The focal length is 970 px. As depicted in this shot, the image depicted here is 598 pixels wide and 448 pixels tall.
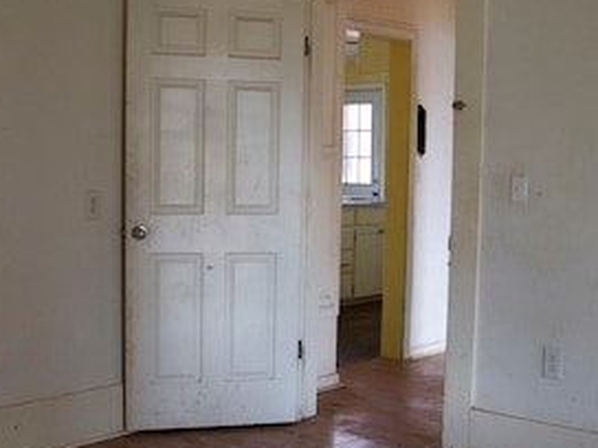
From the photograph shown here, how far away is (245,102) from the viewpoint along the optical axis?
4.60 metres

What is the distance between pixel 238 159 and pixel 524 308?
1.49 meters

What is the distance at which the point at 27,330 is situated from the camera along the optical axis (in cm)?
417

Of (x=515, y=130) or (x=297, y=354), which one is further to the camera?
(x=297, y=354)

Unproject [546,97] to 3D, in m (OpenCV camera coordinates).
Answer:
(0.98, -0.50, 3.93)

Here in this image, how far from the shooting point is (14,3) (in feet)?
13.3

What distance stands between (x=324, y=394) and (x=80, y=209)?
1.80 metres

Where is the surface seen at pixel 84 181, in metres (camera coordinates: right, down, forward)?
(-0.96, -0.19, 4.37)

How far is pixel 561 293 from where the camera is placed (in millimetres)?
3906

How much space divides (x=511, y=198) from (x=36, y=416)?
2.23 meters

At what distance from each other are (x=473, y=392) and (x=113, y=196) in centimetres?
185

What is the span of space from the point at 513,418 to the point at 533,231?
783 mm

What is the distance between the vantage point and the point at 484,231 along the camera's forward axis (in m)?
4.11

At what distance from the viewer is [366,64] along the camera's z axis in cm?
917

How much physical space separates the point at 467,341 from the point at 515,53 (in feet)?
3.97

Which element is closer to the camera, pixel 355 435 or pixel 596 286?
pixel 596 286

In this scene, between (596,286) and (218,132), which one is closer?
(596,286)

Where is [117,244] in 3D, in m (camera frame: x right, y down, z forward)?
(-0.84, 0.10, 4.52)

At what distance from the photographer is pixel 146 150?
4462mm

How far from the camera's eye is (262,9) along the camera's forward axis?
4602mm

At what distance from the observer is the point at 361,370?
600 cm
